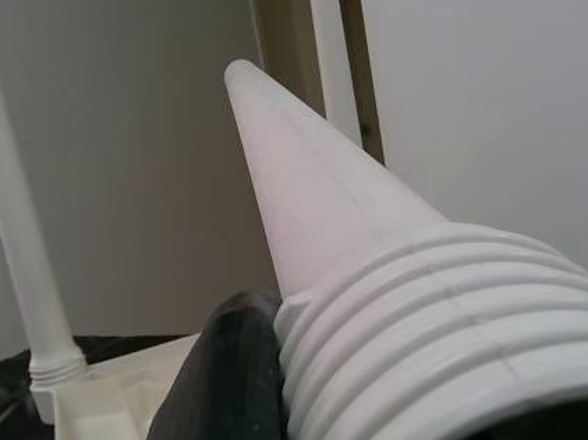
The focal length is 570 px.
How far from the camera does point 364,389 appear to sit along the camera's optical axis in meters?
0.061

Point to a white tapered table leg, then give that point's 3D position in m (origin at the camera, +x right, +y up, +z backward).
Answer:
[427,307], at (0.015, -0.010, -0.063)

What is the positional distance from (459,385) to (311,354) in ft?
0.060

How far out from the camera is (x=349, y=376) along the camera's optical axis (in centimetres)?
6.2

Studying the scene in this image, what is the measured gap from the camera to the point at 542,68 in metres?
0.569

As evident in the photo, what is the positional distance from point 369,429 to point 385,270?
20mm

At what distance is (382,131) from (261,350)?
611 millimetres

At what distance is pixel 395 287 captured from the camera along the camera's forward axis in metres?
0.067

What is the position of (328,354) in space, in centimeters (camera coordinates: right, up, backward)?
(0.4, -1.6, -6.6)

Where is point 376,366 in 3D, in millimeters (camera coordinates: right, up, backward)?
(9, -16, -60)

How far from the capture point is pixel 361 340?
6.4 centimetres

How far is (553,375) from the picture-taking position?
0.190 ft

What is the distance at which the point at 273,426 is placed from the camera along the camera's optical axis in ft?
0.196

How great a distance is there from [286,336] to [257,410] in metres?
0.017

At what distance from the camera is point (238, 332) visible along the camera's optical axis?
0.228ft
